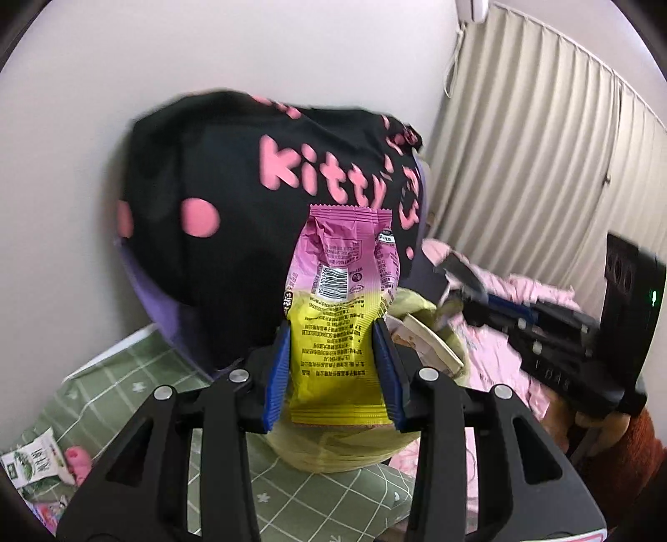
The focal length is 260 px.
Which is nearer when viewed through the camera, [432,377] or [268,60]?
[432,377]

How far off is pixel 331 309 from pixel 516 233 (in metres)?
2.037

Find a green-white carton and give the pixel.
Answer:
[33, 463]

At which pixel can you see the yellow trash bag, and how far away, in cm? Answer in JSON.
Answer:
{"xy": [334, 450], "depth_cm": 24.0}

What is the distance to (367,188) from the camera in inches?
16.53

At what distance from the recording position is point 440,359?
0.929 ft

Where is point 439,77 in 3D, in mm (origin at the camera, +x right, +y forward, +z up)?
(637, 1095, 1112)

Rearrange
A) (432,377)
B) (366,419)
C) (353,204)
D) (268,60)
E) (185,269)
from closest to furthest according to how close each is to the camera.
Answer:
(432,377), (366,419), (185,269), (268,60), (353,204)

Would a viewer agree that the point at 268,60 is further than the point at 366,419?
Yes

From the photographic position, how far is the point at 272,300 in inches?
11.25

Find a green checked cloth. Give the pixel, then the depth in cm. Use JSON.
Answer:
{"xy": [138, 375], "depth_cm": 22.2}

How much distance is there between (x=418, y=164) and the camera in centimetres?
100.9

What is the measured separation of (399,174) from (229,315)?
543mm

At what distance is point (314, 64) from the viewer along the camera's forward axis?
340 mm

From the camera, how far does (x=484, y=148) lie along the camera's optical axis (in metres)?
1.444

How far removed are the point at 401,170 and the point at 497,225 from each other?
147.0 centimetres

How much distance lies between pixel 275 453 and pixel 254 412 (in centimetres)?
24.2

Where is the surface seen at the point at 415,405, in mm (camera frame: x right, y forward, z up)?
(26, 68, -42)

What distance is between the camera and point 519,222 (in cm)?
152.0

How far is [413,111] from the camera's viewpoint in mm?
941
